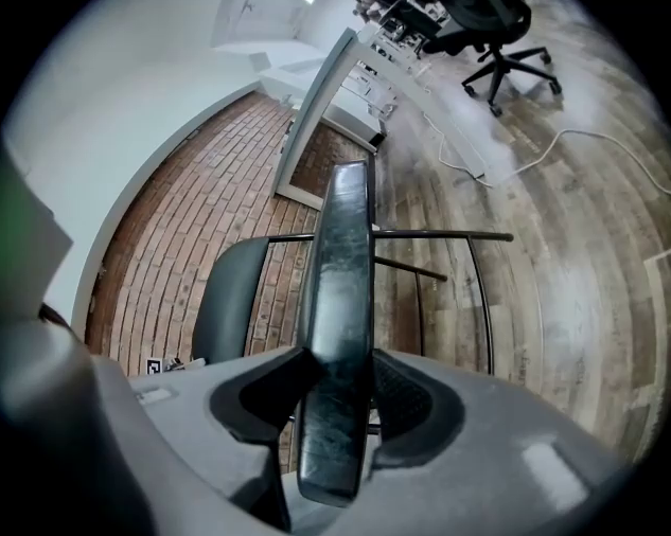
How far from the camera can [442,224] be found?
0.667 metres

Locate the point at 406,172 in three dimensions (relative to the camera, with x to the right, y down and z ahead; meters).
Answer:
(0.509, -0.693, 0.990)

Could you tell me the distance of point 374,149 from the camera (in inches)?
58.16

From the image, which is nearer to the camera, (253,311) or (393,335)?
(253,311)

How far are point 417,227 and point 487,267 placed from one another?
433 millimetres

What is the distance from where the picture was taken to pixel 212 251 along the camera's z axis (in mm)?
613

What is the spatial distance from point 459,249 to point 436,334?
1.206 feet

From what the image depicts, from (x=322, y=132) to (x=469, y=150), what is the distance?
1.297 meters

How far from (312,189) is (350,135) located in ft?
3.243

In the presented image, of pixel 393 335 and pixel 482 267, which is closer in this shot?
pixel 482 267

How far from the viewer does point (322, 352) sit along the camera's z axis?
9.7 centimetres

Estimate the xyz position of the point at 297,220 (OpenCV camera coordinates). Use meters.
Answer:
(-0.214, -0.264, 0.862)

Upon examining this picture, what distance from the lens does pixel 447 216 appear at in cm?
64.8

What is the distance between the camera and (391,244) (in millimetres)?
956

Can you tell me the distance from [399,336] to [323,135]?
1698mm

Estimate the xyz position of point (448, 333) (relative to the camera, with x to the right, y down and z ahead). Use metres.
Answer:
(0.439, 0.254, 0.516)

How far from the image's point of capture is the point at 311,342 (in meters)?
0.100

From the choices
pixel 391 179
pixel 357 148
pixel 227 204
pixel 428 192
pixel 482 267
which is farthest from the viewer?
pixel 357 148

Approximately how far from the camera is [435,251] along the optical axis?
0.675m

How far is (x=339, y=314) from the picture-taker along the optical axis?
10.2 centimetres

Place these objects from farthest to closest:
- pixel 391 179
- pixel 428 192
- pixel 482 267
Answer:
pixel 391 179 → pixel 428 192 → pixel 482 267

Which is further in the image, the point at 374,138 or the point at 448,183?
the point at 374,138

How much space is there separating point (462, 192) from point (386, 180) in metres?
0.722
